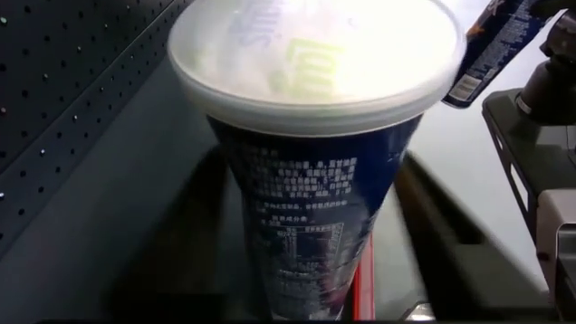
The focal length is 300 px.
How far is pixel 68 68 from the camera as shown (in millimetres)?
306

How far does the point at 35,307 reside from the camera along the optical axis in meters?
0.226

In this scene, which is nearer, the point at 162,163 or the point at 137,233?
the point at 137,233

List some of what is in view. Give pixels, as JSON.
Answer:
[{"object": "can", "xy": [310, 180]}]

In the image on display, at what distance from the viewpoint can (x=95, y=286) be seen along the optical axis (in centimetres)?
23.5

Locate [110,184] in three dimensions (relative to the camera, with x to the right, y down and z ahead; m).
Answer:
(-0.185, 0.023, 0.304)

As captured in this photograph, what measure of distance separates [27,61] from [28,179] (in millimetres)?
108

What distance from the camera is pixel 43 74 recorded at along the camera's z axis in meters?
0.282

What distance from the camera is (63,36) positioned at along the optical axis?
299 mm

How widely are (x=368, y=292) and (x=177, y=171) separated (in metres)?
0.218

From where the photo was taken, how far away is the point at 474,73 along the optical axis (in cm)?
39.9

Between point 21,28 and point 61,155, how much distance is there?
118mm

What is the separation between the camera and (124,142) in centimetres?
34.5

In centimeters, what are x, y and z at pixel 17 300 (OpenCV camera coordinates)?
(-21.4, 10.9, 23.0)

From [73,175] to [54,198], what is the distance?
31 mm

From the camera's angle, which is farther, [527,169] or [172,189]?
[527,169]

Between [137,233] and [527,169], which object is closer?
[137,233]

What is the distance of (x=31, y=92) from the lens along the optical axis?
0.882 feet
